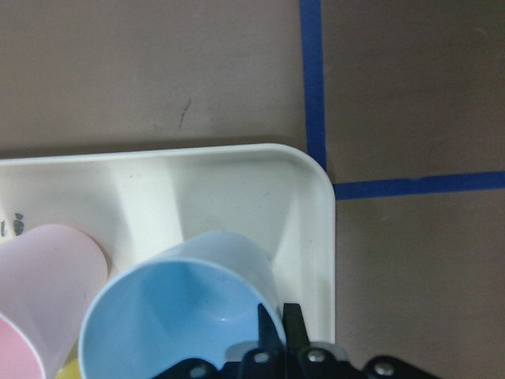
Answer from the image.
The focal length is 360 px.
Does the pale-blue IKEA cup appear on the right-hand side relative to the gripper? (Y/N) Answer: N.
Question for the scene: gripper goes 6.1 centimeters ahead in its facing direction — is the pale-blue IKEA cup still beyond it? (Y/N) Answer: N.
